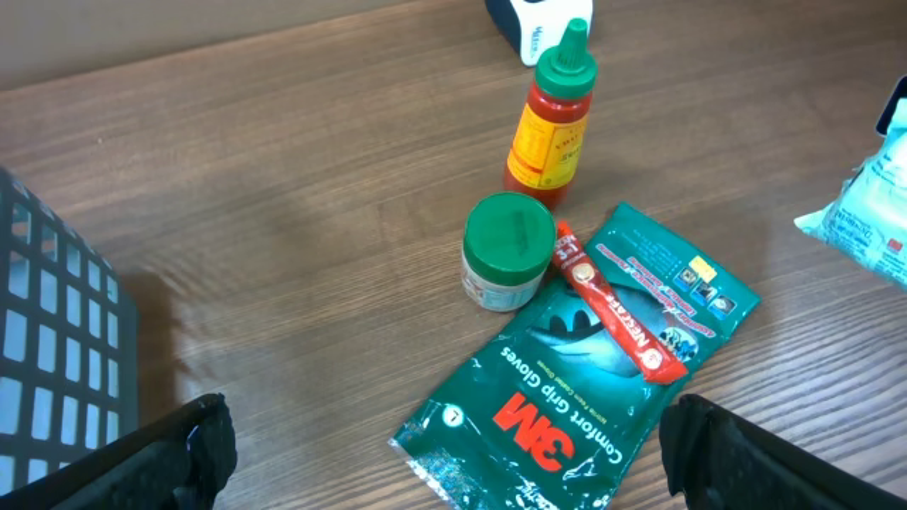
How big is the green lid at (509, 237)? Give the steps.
True size ≈ 6.8 cm
Endpoints: (509, 193), (509, 285)
Size in pixels = 285 - 193 = 92 px
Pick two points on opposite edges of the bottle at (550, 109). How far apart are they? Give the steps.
True size ≈ 4.4 cm
Endpoints: (528, 102), (586, 120)
Size in pixels = √((586 - 528)² + (120 - 102)²) = 61 px
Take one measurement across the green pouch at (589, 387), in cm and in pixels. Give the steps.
True size ≈ 12.8 cm
Endpoints: (518, 316), (643, 441)
Size in pixels = √((643 - 518)² + (441 - 316)²) = 177 px
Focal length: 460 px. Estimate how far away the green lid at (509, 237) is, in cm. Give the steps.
Depth = focal length · true size / size in pixels = 460 · 6.8 / 92 = 34.0 cm
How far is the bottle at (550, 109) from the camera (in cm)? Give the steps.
Depth = focal length · true size / size in pixels = 460 · 4.4 / 61 = 33.2 cm
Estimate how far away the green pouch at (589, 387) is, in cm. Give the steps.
Depth = focal length · true size / size in pixels = 460 · 12.8 / 177 = 33.3 cm
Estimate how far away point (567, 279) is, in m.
0.39
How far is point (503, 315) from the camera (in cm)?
38.6
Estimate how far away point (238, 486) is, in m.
0.33
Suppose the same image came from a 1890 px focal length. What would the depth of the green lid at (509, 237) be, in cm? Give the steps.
Depth = focal length · true size / size in pixels = 1890 · 6.8 / 92 = 139.7 cm
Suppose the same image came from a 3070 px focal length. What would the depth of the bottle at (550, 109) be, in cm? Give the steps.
Depth = focal length · true size / size in pixels = 3070 · 4.4 / 61 = 221.4 cm
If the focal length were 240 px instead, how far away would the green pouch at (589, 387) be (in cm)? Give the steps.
Depth = focal length · true size / size in pixels = 240 · 12.8 / 177 = 17.4 cm
